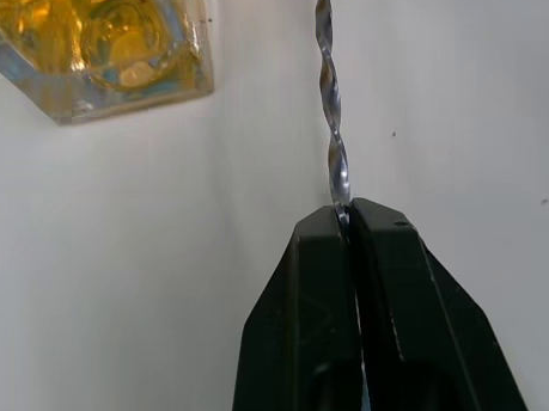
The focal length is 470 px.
Length of the straight line joining the surface at x=183, y=284 and the surface at x=439, y=273? Answer: 7.8 cm
What's the distance from my viewpoint to the surface at x=243, y=161? Answer: 14.2 cm
Estimate the camera's range to the surface at x=183, y=284. Answer: 13.0 cm
What is the distance between the camera and the surface at x=176, y=384? Answer: 12.1 cm
What's the depth of the surface at x=390, y=38 in this frame? Answer: 15.0 cm
Report the depth value at the surface at x=439, y=273. Answer: 7.1 cm
What is the distance between the camera and the surface at x=306, y=198? Answer: 13.4 cm
Give me the range from the camera to the surface at x=150, y=1. Answer: 12.3 cm
